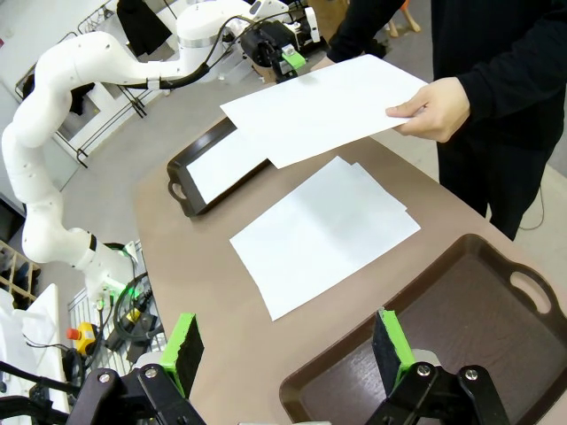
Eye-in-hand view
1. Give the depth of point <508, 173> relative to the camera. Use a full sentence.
The depth of point <508, 173> is 63 cm.
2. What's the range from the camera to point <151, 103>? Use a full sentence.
The estimated depth of point <151, 103> from the camera is 409 cm.
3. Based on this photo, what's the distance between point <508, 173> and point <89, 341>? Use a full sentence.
The actual distance between point <508, 173> and point <89, 341> is close to 126 cm.
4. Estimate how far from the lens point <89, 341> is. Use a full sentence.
By my estimate, point <89, 341> is 82 cm from the camera.
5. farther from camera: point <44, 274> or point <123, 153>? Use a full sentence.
Depth comparison of point <44, 274> and point <123, 153>: the farther is point <123, 153>.
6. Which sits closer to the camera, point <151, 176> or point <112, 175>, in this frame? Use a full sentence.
Measured from the camera, the closer of point <151, 176> and point <112, 175> is point <151, 176>.
